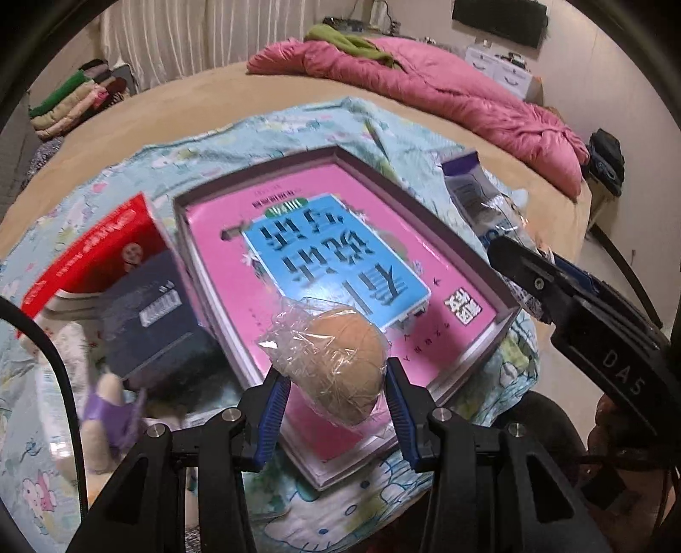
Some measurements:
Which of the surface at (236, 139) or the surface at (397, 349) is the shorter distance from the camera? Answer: surface at (397, 349)
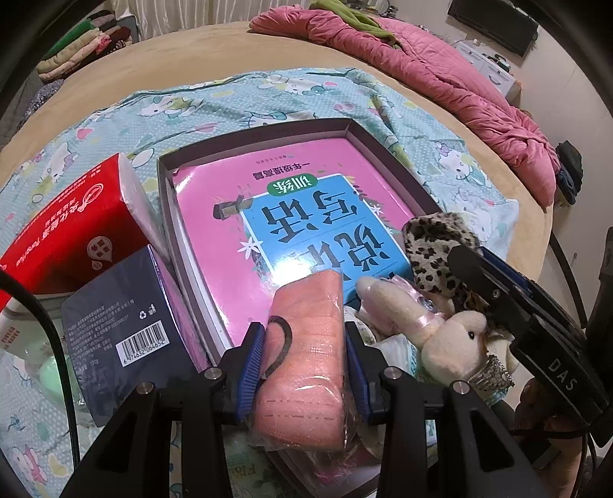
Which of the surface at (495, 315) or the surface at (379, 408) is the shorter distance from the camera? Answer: surface at (379, 408)
